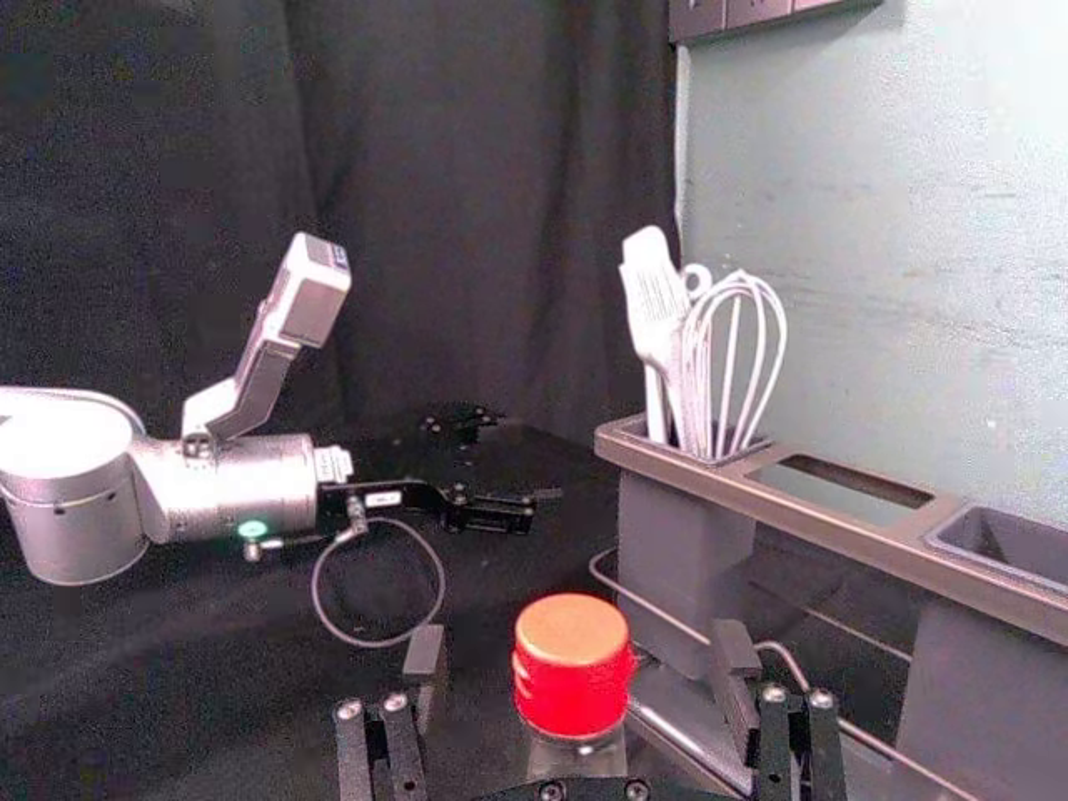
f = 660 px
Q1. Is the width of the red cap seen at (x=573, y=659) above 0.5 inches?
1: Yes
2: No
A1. 1: Yes

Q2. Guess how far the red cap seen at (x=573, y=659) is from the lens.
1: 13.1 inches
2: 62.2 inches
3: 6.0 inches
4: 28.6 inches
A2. 3: 6.0 inches

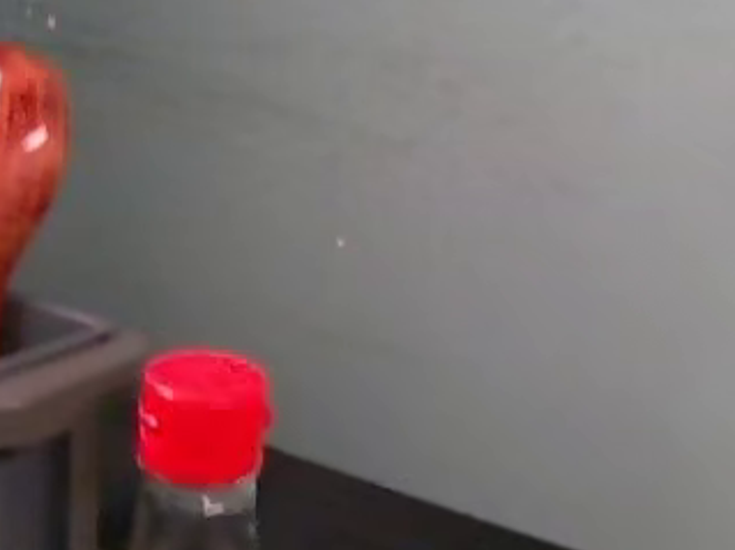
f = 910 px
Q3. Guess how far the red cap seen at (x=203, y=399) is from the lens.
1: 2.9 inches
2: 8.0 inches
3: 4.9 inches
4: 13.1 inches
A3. 2: 8.0 inches

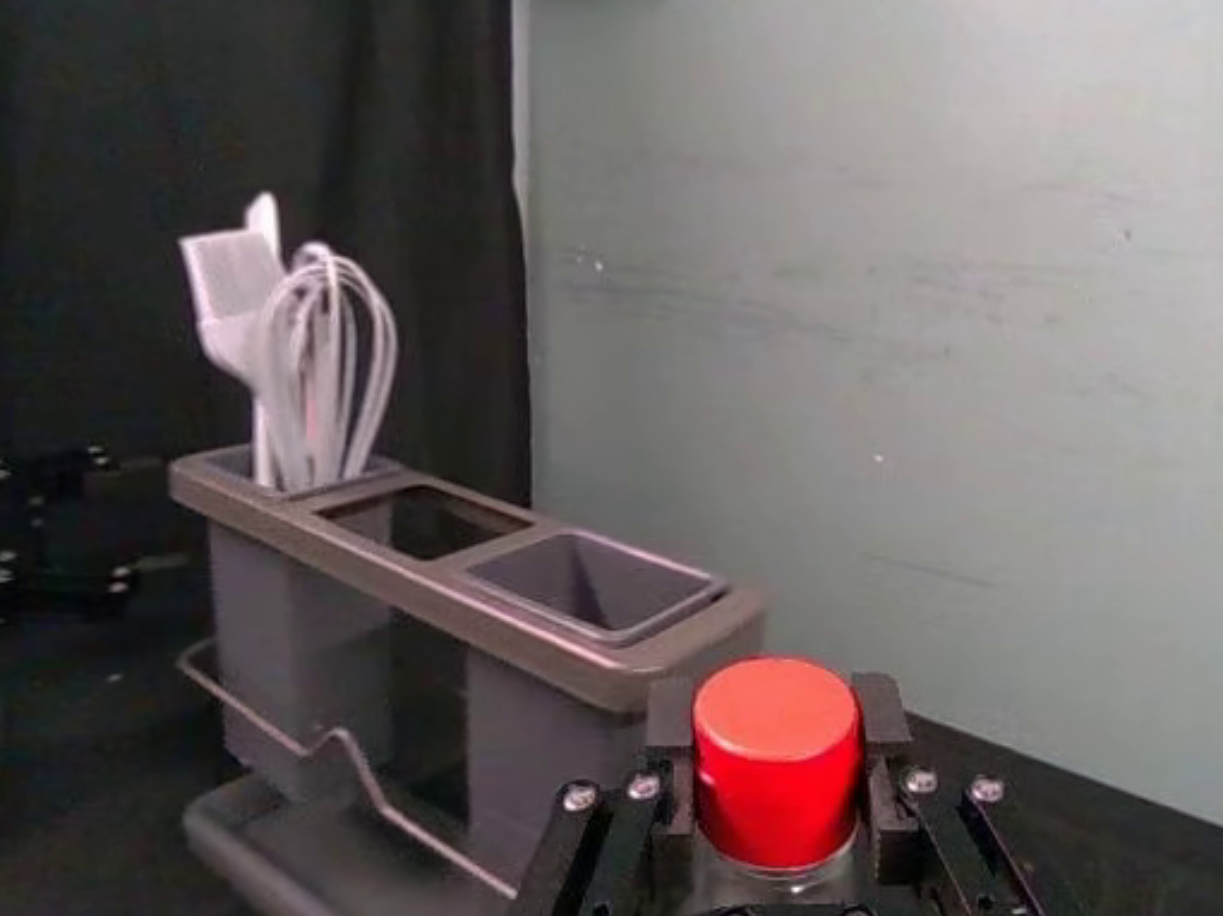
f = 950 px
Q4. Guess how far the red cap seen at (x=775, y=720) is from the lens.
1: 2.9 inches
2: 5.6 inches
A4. 2: 5.6 inches

